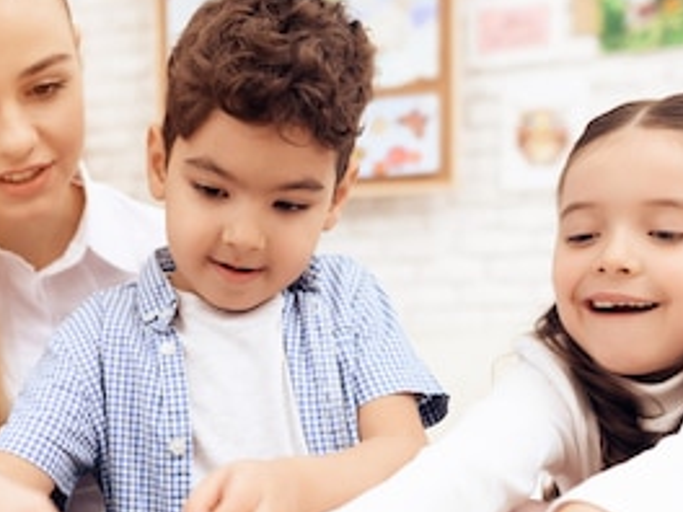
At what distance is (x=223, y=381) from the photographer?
129 centimetres

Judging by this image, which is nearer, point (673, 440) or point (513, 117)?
point (673, 440)

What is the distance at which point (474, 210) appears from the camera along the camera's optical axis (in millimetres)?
3674

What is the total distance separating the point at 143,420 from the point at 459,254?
8.25 ft

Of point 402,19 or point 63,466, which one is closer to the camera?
point 63,466

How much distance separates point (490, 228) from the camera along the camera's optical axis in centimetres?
366

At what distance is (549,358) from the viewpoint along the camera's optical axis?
4.00 ft

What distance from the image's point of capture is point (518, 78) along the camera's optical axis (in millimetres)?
3660

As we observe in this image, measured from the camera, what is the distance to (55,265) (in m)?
1.49

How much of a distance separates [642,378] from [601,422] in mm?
60

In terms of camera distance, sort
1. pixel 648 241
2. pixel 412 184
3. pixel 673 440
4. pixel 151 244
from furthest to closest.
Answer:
1. pixel 412 184
2. pixel 151 244
3. pixel 648 241
4. pixel 673 440

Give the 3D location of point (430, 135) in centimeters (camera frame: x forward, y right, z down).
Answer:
(359, 26, -36)

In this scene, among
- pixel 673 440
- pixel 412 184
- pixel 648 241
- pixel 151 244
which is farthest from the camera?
pixel 412 184

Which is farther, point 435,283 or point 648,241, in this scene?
point 435,283

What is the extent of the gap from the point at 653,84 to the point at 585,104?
0.66 ft

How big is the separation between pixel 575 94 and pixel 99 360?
8.64ft

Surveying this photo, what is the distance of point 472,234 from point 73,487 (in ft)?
8.35

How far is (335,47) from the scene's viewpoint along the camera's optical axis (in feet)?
4.23

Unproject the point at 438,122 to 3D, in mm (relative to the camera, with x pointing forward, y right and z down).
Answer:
(3590, 284, -399)

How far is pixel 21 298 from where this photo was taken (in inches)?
59.0

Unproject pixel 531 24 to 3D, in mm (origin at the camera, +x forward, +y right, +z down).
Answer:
(3670, 562, -696)

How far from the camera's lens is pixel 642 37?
361cm

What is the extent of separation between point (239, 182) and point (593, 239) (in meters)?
0.36
